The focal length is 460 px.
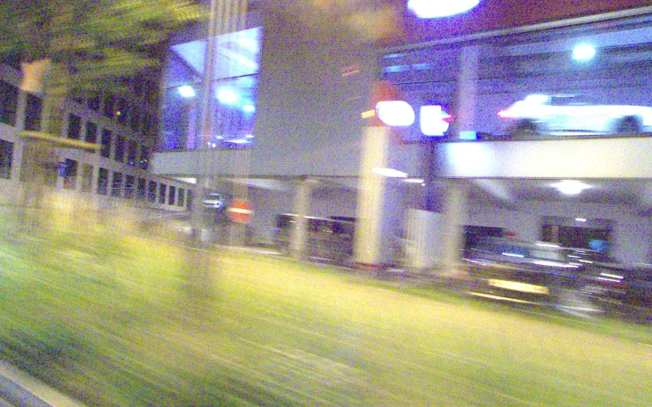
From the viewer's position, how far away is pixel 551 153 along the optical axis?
11.6m

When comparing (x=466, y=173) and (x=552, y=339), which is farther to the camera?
(x=466, y=173)

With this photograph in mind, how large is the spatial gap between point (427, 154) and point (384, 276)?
11.5ft

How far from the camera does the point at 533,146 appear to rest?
1191 cm

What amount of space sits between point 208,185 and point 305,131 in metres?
12.6

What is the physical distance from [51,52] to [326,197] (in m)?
23.1

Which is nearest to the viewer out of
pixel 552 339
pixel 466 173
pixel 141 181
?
pixel 552 339

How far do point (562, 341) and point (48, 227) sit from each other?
25.2 ft

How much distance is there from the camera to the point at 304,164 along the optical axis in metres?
16.7

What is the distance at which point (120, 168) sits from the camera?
46.9 metres

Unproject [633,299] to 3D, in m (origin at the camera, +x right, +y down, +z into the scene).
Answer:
(7.77, 2.33, 10.74)

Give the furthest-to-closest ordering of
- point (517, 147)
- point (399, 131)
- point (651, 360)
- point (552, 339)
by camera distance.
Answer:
point (517, 147), point (399, 131), point (552, 339), point (651, 360)

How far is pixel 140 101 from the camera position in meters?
50.1

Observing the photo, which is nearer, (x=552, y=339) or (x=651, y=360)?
(x=651, y=360)

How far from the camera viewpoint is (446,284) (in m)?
11.2

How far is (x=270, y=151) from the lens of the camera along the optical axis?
1778 cm

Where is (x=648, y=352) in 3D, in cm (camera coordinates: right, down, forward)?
(435, 193, 567)

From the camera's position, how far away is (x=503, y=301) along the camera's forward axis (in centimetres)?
760

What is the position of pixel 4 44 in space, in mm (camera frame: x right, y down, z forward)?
(-4303, -2052, 6806)

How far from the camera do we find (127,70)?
740 centimetres

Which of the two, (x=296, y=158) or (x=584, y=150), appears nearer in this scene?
(x=584, y=150)

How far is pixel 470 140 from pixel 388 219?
14.6ft

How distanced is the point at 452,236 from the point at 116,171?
4050 cm
